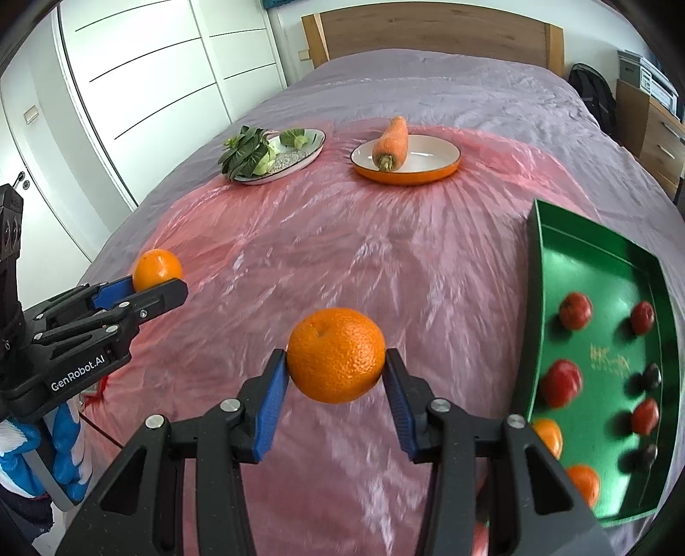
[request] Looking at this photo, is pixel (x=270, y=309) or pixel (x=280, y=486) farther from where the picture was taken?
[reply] Pixel (x=270, y=309)
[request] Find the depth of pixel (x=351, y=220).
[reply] About 29.3 centimeters
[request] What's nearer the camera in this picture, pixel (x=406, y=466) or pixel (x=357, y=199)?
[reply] Pixel (x=406, y=466)
